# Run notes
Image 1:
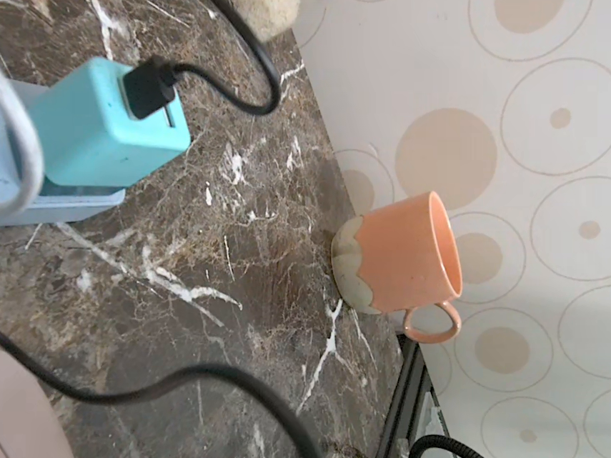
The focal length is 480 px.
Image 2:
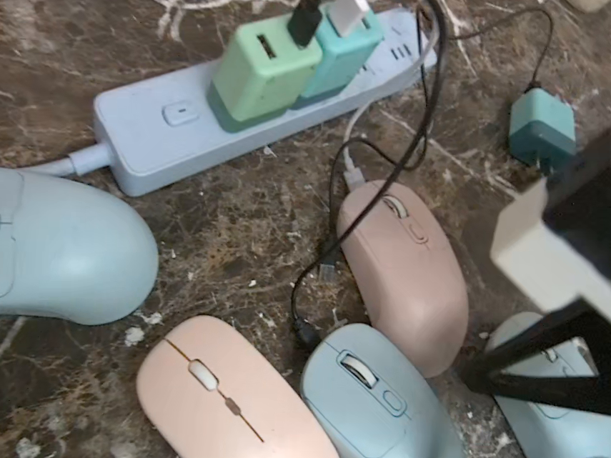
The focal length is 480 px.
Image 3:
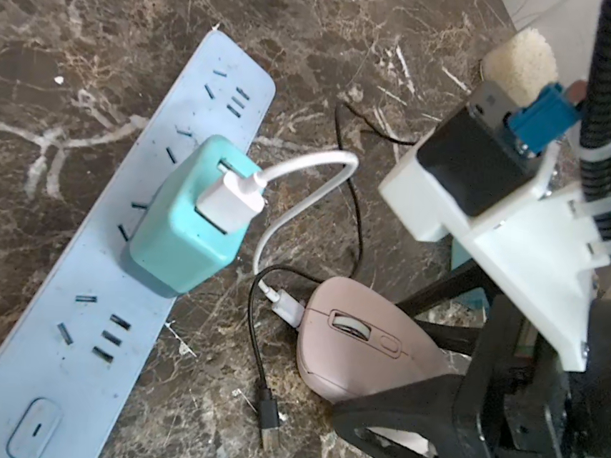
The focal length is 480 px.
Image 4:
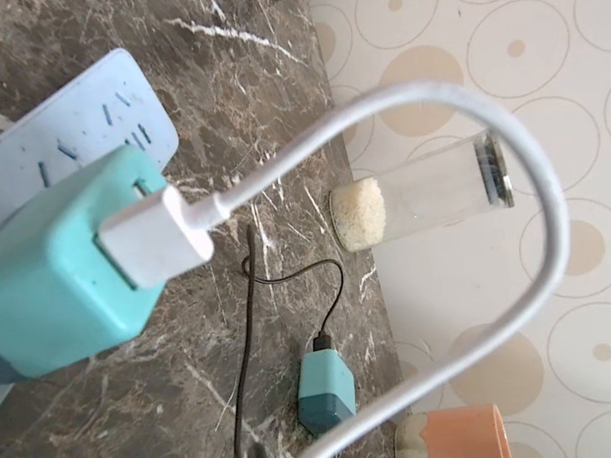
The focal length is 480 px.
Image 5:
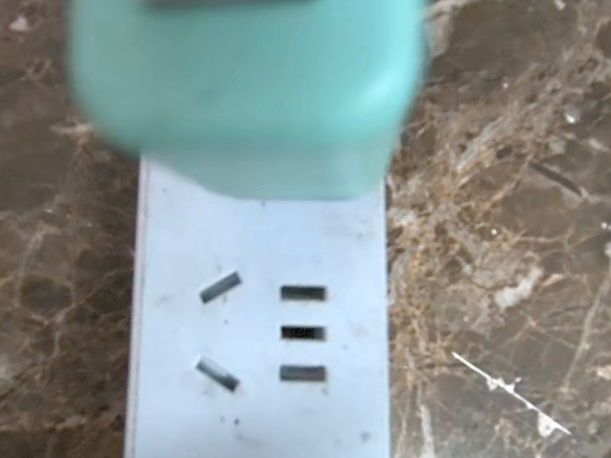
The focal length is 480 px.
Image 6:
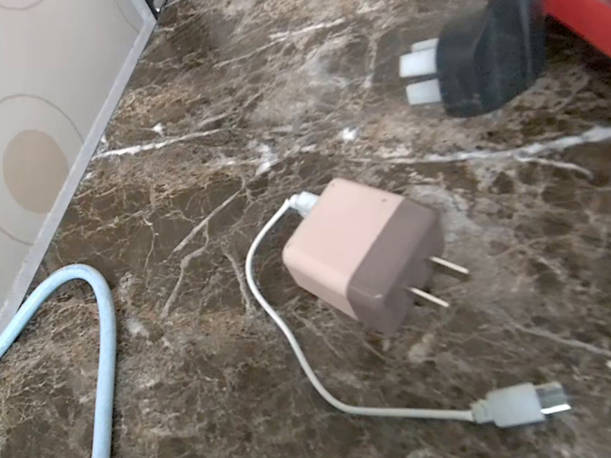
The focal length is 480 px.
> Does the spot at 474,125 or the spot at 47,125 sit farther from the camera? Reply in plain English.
Looking at the spot at 474,125 and the spot at 47,125, the one further back is the spot at 47,125.
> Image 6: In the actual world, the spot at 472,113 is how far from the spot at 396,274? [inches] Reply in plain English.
The direct distance between the spot at 472,113 and the spot at 396,274 works out to 3.5 inches.
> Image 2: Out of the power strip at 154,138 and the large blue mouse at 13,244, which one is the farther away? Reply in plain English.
From the camera's viewpoint, the farther of the power strip at 154,138 and the large blue mouse at 13,244 is the power strip.
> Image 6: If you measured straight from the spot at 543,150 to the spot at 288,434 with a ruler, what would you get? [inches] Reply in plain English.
Straight-line distance, the spot at 543,150 to the spot at 288,434: 5.6 inches.
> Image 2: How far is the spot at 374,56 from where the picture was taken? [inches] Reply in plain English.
The spot at 374,56 appears at a camera distance of 12.6 inches.
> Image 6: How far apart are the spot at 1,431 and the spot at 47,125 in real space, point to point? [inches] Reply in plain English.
Taking depth into account, the spot at 1,431 and the spot at 47,125 are 9.1 inches apart.
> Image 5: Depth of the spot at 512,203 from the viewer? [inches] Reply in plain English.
The picture puts the spot at 512,203 at a depth of 5.4 inches.
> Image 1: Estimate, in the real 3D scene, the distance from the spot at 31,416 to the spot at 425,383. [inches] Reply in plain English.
Taking depth into account, the spot at 31,416 and the spot at 425,383 are 21.1 inches apart.
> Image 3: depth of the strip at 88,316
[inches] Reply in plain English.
The range from the camera to the strip at 88,316 is 6.2 inches.
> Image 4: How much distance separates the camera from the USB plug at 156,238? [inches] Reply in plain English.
The range from the camera to the USB plug at 156,238 is 3.3 inches.
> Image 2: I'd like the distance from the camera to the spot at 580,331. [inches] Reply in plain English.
From where the picture was taken, the spot at 580,331 is about 9.1 inches away.
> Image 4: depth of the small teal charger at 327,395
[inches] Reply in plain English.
Looking through the camera, the small teal charger at 327,395 is about 11.7 inches away.
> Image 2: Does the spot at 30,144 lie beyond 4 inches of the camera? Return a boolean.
true
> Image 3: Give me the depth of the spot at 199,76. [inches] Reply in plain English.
The estimated depth of the spot at 199,76 from the camera is 9.0 inches.
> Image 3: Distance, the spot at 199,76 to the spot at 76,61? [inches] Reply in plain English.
The straight-line distance between the spot at 199,76 and the spot at 76,61 is 2.3 inches.
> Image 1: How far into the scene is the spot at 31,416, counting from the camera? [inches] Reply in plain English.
The picture puts the spot at 31,416 at a depth of 5.2 inches.
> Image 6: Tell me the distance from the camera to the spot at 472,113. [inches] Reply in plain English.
The z-distance from the camera to the spot at 472,113 is 8.5 inches.
